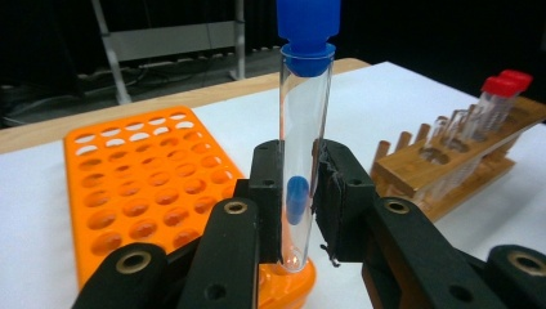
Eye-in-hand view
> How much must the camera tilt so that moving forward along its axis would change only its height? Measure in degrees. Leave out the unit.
52
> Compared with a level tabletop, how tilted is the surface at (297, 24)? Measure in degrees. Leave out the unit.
89
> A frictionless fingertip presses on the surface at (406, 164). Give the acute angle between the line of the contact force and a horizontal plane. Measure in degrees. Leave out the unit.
90
